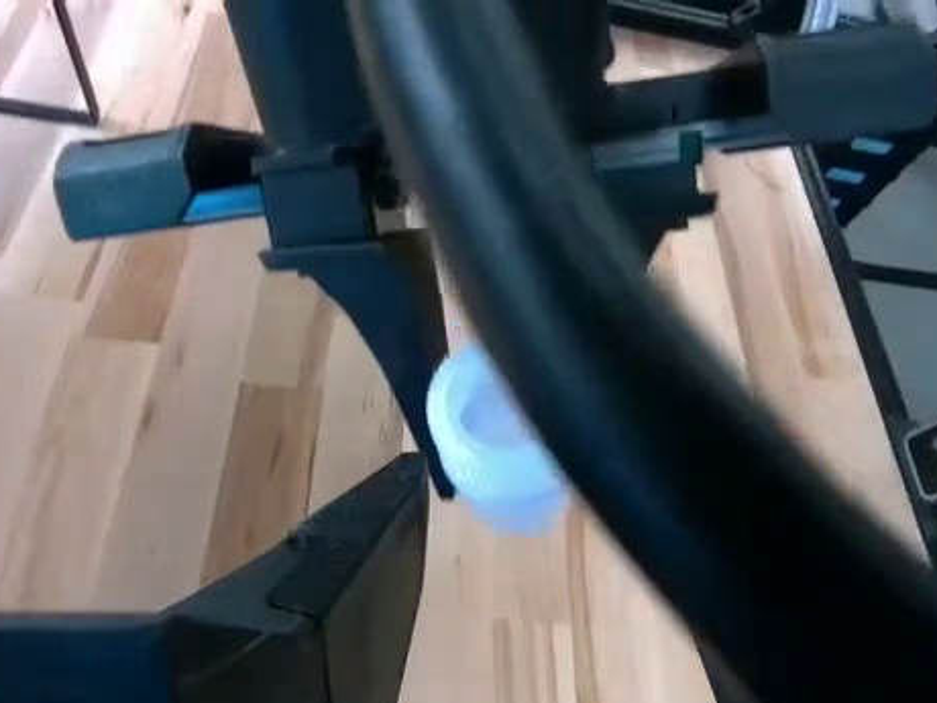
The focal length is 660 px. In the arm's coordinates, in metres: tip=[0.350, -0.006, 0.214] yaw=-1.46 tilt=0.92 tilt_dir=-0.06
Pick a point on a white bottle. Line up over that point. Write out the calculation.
White bottle: pixel (508, 479)
Going straight down, the gripper lands at: (416, 675)
Error right in the image ~ -0.003 m
Error up in the image ~ 0.009 m
Image right, in the arm's axes = (cos(yaw), sin(yaw)) = (cos(-1.46), sin(-1.46)) = (0.111, -0.994)
Image up, in the arm's axes = (-sin(yaw), cos(yaw)) = (0.994, 0.111)
Move = error right * image right + error up * image up = -0.003 * (0.111, -0.994) + 0.009 * (0.994, 0.111) = (0.009, 0.004) m
New position = tip + move = (0.350, -0.006) + (0.009, 0.004) = (0.359, -0.002) m
Distance to move = sqrt(0.009**2 + 0.004**2) = 0.010 m
Lined up already (within 0.02 m)? 0.010 < 0.02, so yes
